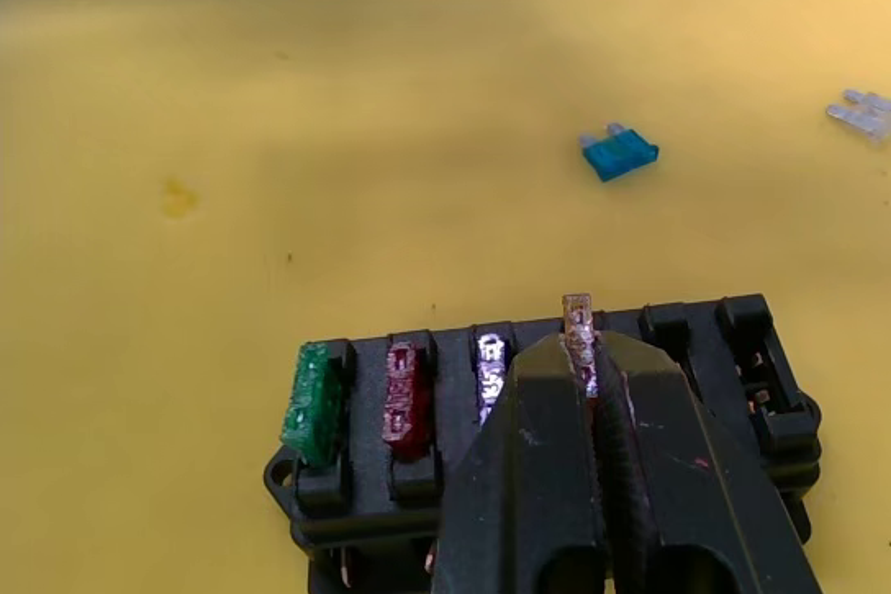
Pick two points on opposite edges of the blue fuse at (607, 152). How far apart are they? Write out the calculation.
Physical size ≈ 1.8 cm
Edges: (588, 161), (643, 137)
Size in pixels = √((643 - 588)² + (161 - 137)²) = 60 px
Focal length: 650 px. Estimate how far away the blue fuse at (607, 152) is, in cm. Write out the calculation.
Distance = focal length × physical size / size in pixels = 650 × 1.8 / 60 = 19.5 cm
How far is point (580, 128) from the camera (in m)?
0.193
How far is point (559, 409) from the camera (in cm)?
7.2
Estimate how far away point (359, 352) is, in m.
0.122
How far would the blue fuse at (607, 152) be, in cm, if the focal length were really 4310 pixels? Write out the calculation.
Distance = focal length × physical size / size in pixels = 4310 × 1.8 / 60 = 129.3 cm
